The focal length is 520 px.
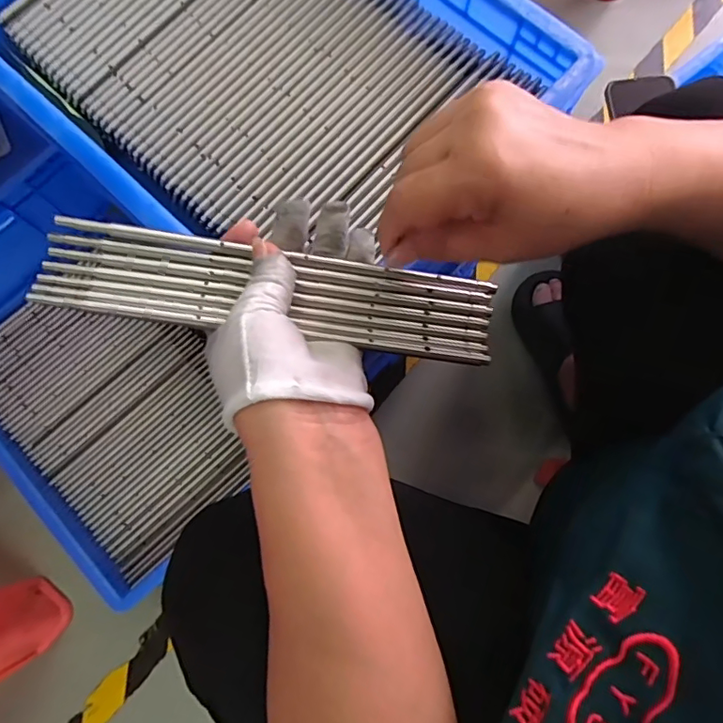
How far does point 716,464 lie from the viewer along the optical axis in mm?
209

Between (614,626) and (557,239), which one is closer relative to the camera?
(614,626)

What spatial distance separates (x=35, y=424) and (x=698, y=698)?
71.4cm

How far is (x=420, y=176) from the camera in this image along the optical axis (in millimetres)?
240

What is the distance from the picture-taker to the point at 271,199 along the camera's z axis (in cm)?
40.2

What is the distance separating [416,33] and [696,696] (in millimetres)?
458

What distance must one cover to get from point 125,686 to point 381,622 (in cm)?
61.7

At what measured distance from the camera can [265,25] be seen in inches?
16.87

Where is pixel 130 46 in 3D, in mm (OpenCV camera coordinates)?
(-187, -255, 423)

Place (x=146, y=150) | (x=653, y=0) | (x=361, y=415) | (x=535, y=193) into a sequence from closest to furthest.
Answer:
(x=535, y=193)
(x=361, y=415)
(x=146, y=150)
(x=653, y=0)

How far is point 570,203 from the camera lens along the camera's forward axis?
0.757 feet

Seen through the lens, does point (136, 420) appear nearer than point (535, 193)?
No

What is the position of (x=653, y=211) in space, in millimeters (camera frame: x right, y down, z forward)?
(137, -70, 245)

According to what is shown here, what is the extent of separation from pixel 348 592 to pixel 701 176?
9.91 inches

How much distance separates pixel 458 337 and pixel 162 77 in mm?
325

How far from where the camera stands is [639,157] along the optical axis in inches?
9.48

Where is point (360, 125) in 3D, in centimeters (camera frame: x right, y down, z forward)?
(-0.1, -18.7, 41.3)

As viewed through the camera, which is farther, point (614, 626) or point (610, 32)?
point (610, 32)

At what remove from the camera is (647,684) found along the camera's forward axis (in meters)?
0.175

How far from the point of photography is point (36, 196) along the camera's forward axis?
60.8 centimetres

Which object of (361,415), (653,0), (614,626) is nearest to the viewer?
(614,626)

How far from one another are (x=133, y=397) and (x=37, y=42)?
0.392 meters

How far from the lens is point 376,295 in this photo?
12.11 inches
